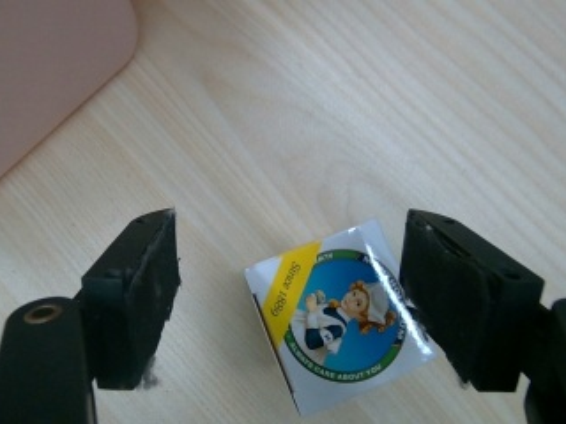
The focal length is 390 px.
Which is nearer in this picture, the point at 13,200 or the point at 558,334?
the point at 558,334

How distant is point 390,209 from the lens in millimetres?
184

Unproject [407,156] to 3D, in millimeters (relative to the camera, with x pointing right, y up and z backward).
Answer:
(59, 27, -188)

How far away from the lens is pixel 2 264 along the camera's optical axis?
0.166 m

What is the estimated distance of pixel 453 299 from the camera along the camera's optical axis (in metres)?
0.081

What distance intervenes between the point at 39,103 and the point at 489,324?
0.173 metres

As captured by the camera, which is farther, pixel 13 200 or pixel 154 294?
pixel 13 200

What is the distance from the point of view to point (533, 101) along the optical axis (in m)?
0.197

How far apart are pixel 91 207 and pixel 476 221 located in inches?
7.10

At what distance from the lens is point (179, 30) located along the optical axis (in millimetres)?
187

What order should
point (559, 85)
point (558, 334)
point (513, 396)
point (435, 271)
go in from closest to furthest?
point (558, 334) → point (435, 271) → point (513, 396) → point (559, 85)

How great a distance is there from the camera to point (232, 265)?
0.175 m

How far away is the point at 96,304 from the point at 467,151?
0.592ft

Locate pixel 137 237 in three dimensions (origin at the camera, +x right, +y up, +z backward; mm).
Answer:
(-32, -6, -82)

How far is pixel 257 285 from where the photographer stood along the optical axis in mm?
154

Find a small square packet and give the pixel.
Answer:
(336, 322)

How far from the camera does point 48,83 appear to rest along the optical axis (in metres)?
0.149

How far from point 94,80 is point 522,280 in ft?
0.581
